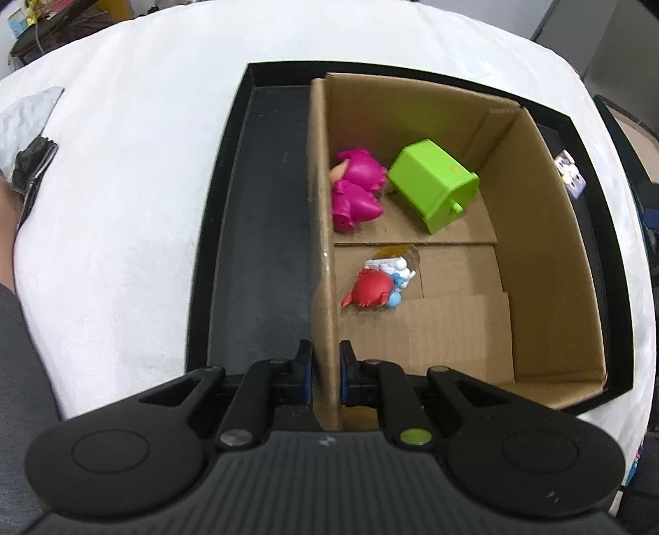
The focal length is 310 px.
proximity winner the surface at (547, 138) vs the cardboard box at (535, 230): cardboard box at (535, 230)
proximity winner the surface at (106, 155) vs the green toy bin at (432, 185): green toy bin at (432, 185)
proximity winner the pink toy at (358, 189) vs the black tray at (264, 230): pink toy
